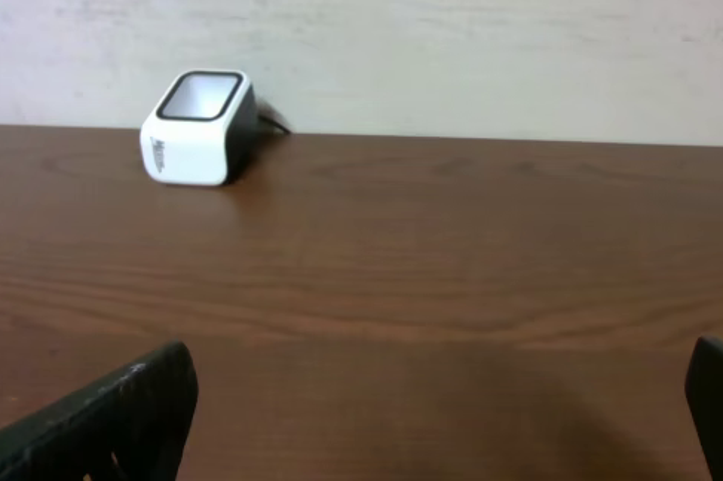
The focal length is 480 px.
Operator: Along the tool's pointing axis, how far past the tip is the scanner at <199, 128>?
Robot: 15 inches
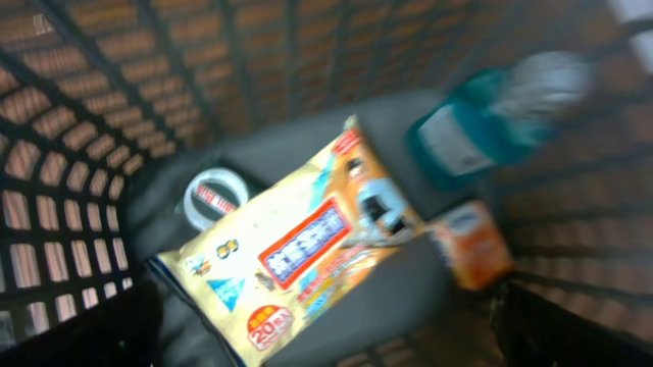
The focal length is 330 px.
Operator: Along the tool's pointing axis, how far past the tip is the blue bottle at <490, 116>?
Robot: 6 inches
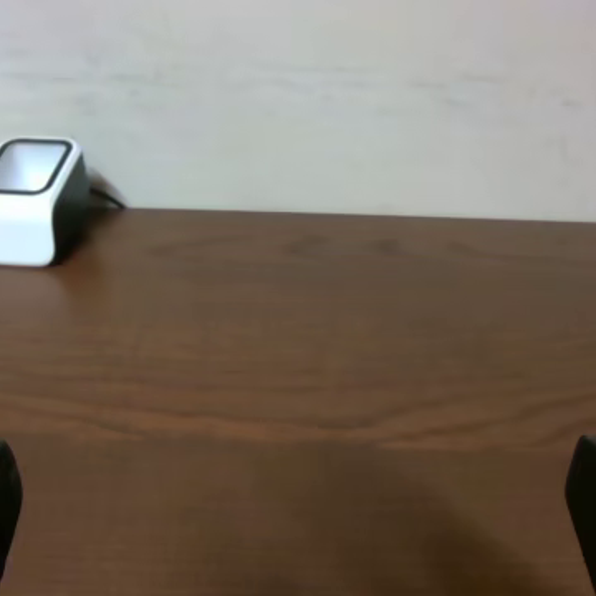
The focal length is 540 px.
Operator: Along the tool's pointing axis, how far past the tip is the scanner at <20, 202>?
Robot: 15 inches
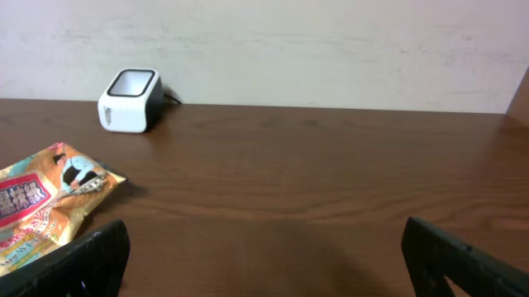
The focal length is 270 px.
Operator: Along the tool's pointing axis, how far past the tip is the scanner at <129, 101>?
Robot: 15 inches
